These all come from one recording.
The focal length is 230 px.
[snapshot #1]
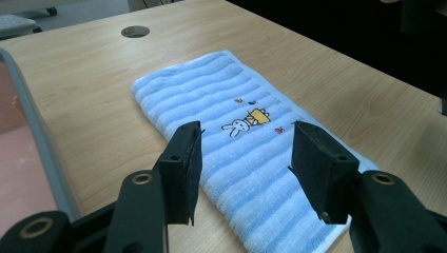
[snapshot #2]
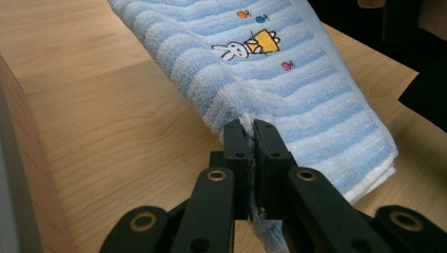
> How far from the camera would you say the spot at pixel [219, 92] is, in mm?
about 126 millimetres
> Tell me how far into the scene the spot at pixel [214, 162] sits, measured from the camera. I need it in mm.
about 87 millimetres
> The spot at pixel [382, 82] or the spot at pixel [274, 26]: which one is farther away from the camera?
the spot at pixel [382, 82]
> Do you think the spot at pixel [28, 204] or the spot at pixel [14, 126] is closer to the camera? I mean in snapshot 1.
the spot at pixel [28, 204]
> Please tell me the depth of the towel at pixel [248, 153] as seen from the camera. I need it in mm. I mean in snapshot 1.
about 220 millimetres
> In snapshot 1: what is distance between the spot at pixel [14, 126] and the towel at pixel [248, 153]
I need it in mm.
about 239 millimetres
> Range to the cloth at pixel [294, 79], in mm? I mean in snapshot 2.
about 184 millimetres
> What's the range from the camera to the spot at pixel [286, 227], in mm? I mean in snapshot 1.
about 179 millimetres
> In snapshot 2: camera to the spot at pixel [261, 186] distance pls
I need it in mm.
about 83 millimetres
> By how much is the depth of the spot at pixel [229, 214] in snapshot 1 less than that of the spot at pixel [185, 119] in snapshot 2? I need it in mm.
41 millimetres
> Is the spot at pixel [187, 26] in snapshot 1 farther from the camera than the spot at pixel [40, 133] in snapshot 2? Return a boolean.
true
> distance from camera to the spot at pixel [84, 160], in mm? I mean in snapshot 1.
about 221 millimetres
